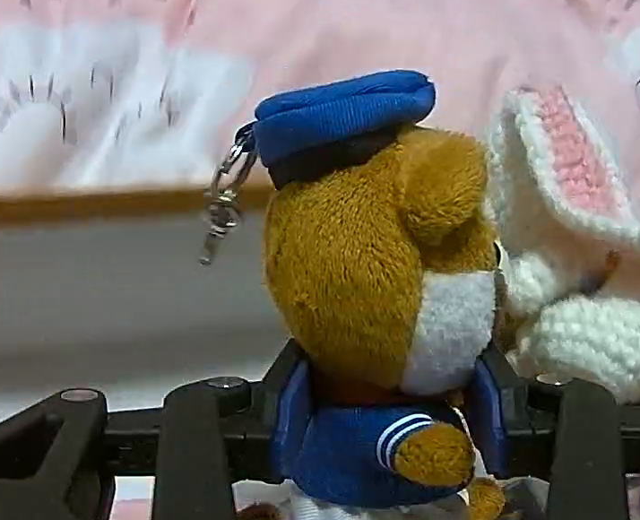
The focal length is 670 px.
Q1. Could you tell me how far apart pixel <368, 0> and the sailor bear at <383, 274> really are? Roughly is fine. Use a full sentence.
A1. Pixel <368, 0> and the sailor bear at <383, 274> sit about 36 cm from each other.

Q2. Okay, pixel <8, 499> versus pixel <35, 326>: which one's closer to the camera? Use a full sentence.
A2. From the camera's viewpoint, the closer of pixel <8, 499> and pixel <35, 326> is pixel <8, 499>.

